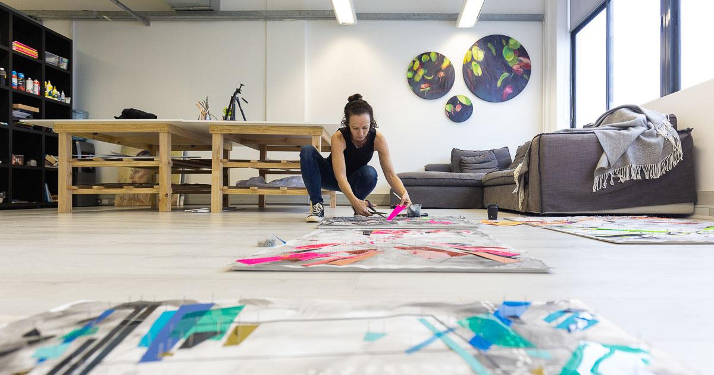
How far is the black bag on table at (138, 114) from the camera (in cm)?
364.2
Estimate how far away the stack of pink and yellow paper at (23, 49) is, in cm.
461.3
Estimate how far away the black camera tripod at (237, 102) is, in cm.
387.3
